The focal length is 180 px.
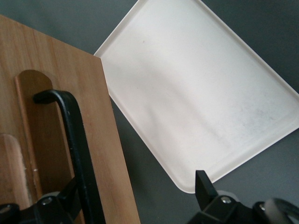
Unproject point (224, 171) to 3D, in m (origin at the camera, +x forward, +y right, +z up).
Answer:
(0.337, 0.138, -0.113)

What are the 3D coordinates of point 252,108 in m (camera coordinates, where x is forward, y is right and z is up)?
(0.319, 0.179, 0.007)

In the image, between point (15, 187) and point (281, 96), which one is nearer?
point (15, 187)

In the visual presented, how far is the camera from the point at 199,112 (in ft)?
1.16

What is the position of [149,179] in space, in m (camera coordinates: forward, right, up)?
(0.403, -0.004, -0.151)

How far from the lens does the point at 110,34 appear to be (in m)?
0.42

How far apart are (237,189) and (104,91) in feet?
0.98

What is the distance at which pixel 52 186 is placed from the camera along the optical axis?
133 millimetres

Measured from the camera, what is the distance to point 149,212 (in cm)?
40.7

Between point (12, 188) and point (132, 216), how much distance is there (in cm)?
13.0

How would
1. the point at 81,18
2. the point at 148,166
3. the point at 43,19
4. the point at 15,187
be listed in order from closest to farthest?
the point at 15,187 < the point at 148,166 < the point at 81,18 < the point at 43,19

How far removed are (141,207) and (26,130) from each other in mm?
358

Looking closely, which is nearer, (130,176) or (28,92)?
(28,92)

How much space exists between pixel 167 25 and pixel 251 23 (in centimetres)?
15.7

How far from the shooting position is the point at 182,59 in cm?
36.3

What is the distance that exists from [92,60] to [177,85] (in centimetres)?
19.1

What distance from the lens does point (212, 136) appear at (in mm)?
346

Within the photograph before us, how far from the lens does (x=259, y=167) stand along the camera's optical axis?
319 mm

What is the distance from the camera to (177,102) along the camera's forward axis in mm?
370

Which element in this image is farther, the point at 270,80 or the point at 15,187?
the point at 270,80

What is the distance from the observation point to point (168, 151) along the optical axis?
382 mm

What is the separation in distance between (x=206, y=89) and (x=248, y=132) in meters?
0.11

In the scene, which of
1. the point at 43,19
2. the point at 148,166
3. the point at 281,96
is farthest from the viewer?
the point at 43,19
